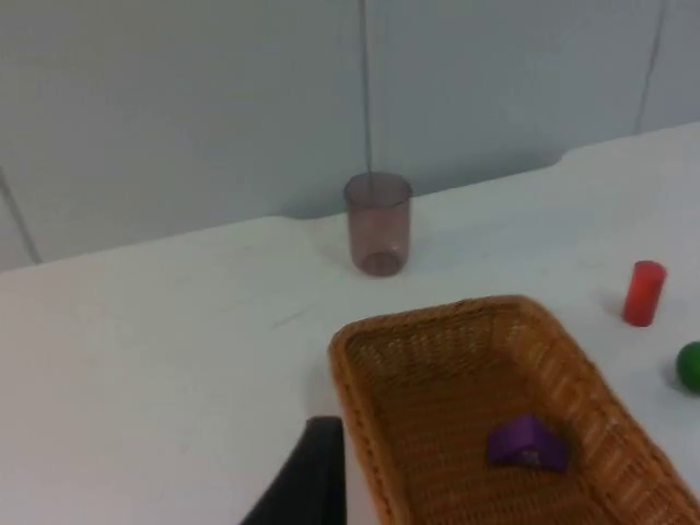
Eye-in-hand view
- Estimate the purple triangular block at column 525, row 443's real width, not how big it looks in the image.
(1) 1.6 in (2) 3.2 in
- 1
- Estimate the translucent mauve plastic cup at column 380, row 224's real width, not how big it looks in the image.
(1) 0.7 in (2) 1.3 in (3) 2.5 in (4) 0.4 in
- 3
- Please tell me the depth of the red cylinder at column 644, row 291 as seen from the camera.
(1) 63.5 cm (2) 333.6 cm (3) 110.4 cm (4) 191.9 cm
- 1
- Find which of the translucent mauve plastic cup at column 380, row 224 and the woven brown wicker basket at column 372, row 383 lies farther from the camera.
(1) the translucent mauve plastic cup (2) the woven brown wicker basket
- 1
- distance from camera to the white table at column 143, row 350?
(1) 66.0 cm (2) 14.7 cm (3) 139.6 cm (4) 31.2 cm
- 1
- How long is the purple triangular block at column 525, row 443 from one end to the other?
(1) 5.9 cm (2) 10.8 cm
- 1
